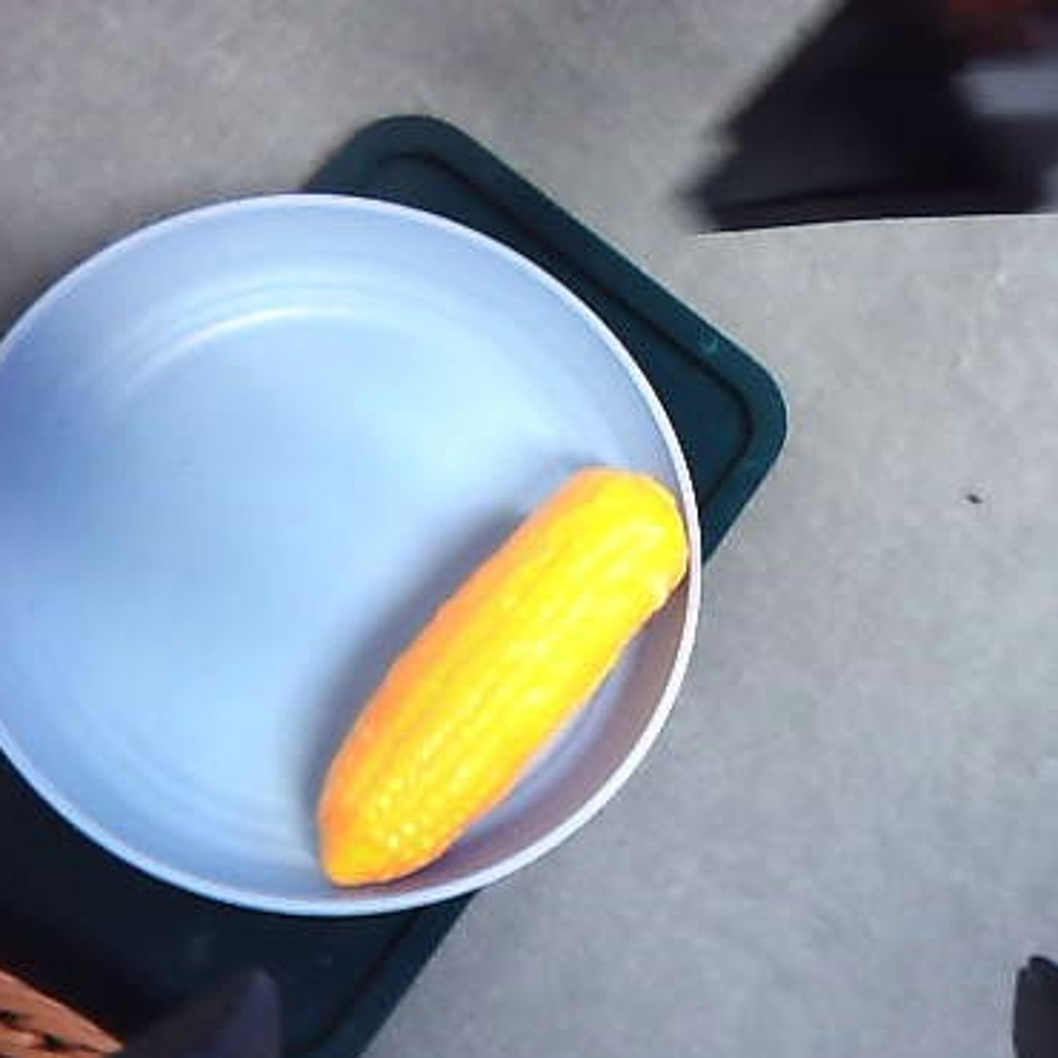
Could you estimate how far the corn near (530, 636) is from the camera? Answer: 35.0 centimetres
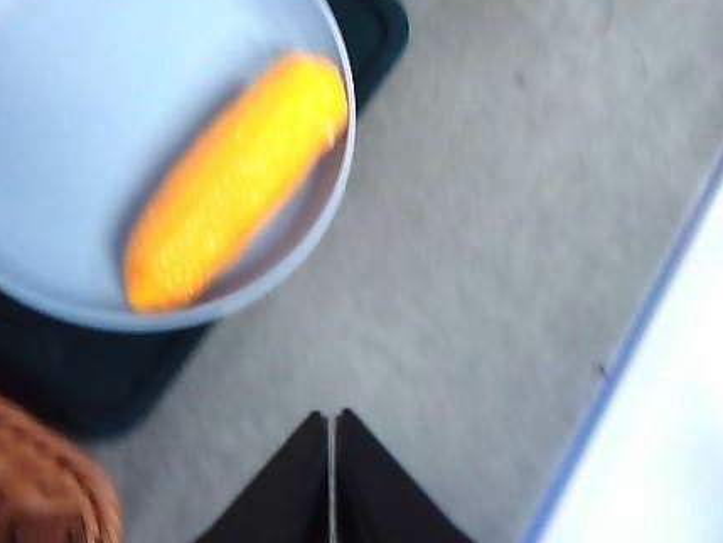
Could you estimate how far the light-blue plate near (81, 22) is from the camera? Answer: 37.4 centimetres
